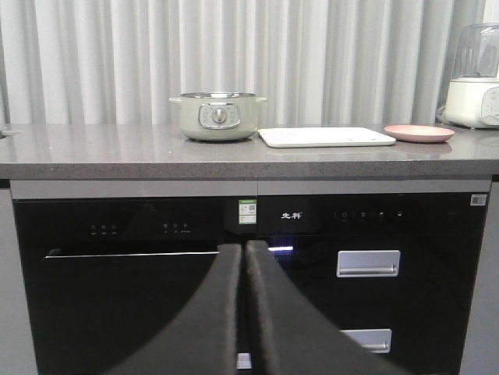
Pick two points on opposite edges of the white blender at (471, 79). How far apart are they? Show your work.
Physical size ≈ 37.1 cm
Edge pixels: (471, 25), (471, 127)
Apparent size = 127 − 25 = 102 px
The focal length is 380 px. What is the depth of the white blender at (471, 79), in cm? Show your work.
Depth = focal length × physical size ÷ apparent size = 380 × 37.1 ÷ 102 = 138.2 cm
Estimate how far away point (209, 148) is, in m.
1.068
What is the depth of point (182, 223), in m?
0.958
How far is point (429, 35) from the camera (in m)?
1.519
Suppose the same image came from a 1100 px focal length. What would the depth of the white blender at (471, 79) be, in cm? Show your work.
Depth = focal length × physical size ÷ apparent size = 1100 × 37.1 ÷ 102 = 400.1 cm
